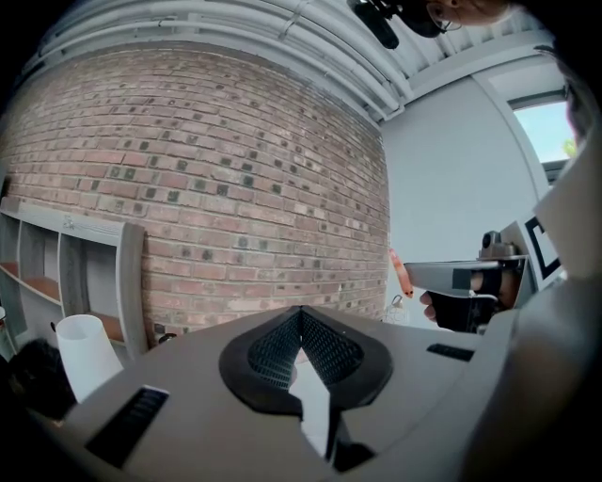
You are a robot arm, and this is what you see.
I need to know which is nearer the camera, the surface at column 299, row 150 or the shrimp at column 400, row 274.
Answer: The shrimp at column 400, row 274.
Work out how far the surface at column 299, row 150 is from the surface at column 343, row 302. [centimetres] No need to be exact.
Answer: 82cm.
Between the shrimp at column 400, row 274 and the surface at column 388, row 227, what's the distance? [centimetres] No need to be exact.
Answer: 105cm.
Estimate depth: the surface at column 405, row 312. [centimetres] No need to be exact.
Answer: 49cm.
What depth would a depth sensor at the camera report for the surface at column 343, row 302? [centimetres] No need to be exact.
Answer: 72cm.
